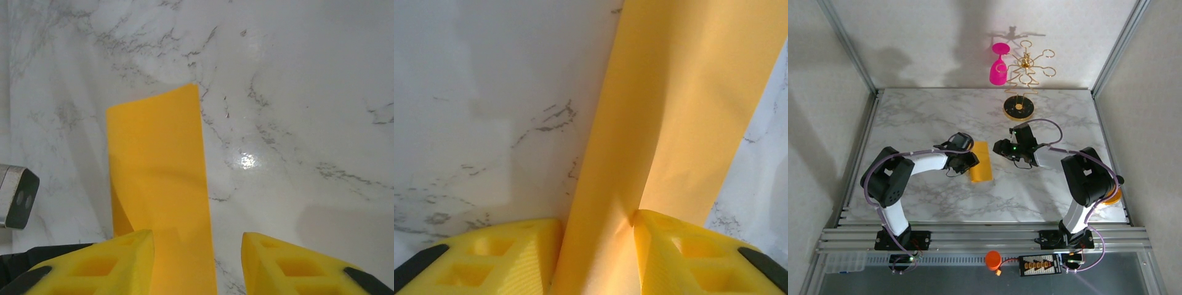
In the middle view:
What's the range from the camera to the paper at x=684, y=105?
Relative to the camera, the paper at x=684, y=105 sits at a depth of 9.0 centimeters.
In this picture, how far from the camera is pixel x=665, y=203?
Pixel x=665, y=203 lies at roughly 10.8 centimeters from the camera.
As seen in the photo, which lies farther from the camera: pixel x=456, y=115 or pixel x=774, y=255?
Of pixel x=456, y=115 and pixel x=774, y=255, the more distant from the viewpoint is pixel x=774, y=255.
